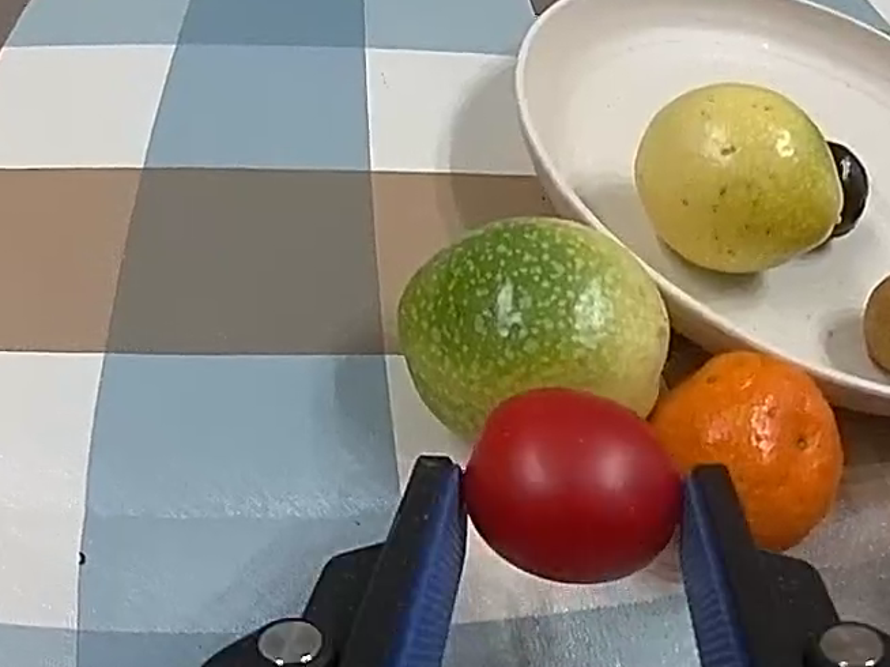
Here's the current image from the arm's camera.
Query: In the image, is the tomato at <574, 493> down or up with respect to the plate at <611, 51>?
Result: down
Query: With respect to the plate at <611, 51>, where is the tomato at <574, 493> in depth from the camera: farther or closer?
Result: closer
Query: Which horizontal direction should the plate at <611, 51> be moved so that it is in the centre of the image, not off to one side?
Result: left
